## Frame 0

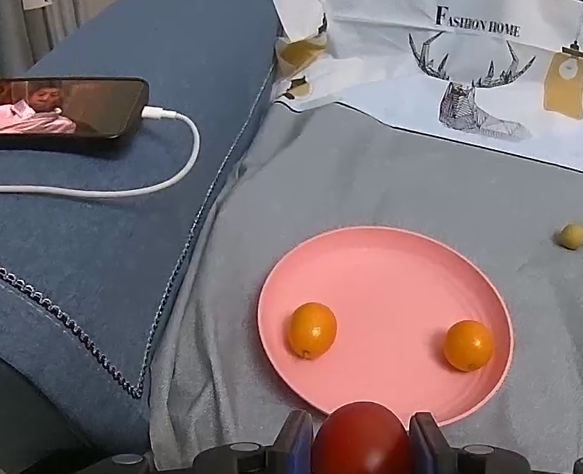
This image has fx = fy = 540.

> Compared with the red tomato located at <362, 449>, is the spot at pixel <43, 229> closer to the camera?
no
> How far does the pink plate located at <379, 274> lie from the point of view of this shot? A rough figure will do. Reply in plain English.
The pink plate located at <379, 274> appears at a camera distance of 46 cm.
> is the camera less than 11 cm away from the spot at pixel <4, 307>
no
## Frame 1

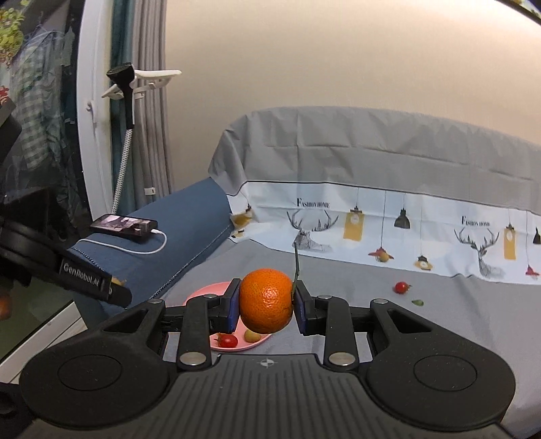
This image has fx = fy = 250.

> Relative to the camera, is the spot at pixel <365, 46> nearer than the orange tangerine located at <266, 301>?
no
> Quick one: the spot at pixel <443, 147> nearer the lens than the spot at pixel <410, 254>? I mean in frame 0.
no
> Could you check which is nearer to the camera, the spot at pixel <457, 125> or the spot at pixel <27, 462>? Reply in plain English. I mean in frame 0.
Weighing the spot at pixel <457, 125> against the spot at pixel <27, 462> for camera distance, the nearer is the spot at pixel <27, 462>.
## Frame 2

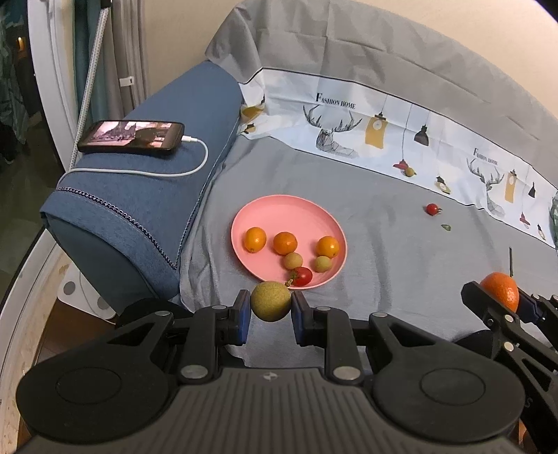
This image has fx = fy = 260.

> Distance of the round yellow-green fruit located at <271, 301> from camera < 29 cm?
yes
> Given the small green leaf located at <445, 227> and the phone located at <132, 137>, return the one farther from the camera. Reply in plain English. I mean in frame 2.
Of the pair the small green leaf located at <445, 227> and the phone located at <132, 137>, the one farther out is the small green leaf.
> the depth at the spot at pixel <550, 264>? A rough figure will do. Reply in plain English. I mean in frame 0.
The estimated depth of the spot at pixel <550, 264> from the camera is 49 cm.
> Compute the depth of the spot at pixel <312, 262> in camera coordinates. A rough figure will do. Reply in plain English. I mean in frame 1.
The distance between the camera and the spot at pixel <312, 262> comes out to 70 cm.
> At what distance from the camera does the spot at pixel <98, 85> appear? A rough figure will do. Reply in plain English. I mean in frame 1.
The distance between the lens and the spot at pixel <98, 85> is 87 cm.
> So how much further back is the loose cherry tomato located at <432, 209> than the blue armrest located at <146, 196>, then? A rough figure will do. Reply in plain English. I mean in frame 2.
Measured from the camera, the loose cherry tomato located at <432, 209> sits behind the blue armrest located at <146, 196> by 27 cm.
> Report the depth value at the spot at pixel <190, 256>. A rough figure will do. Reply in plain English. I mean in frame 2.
In camera coordinates, the spot at pixel <190, 256> has a depth of 38 cm.
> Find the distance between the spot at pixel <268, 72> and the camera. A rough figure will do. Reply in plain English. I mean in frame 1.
Measured from the camera, the spot at pixel <268, 72> is 90 cm away.
